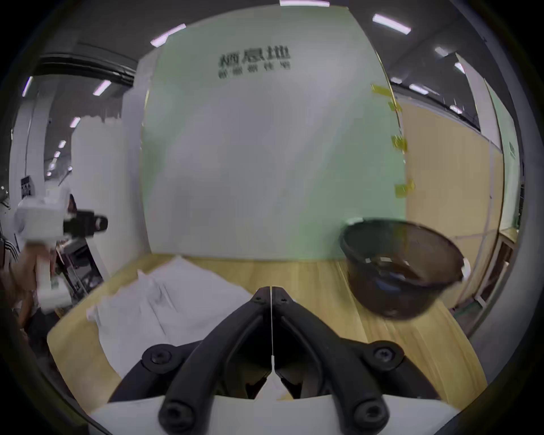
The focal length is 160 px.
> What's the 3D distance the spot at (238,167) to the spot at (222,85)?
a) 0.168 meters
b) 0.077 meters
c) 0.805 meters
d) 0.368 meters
d) 0.368 meters
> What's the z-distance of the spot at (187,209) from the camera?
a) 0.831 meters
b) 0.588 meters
b) 0.588 meters
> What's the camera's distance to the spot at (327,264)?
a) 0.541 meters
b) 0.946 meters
a) 0.541 meters
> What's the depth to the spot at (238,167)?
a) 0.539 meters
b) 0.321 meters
a) 0.539 meters
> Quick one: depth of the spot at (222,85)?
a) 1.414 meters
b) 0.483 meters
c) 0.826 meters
b) 0.483 meters
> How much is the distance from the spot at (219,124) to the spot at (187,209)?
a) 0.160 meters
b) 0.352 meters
b) 0.352 meters
